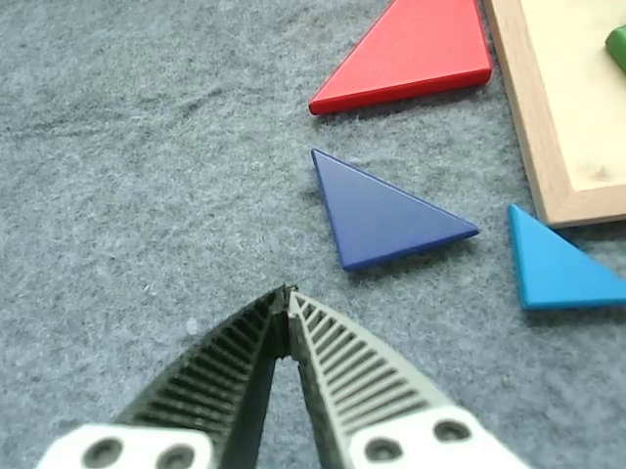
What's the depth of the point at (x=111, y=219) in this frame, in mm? 185 mm
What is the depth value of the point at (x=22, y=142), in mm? 208 mm
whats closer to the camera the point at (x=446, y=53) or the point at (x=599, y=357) the point at (x=599, y=357)
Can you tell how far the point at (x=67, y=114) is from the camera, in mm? 206 mm
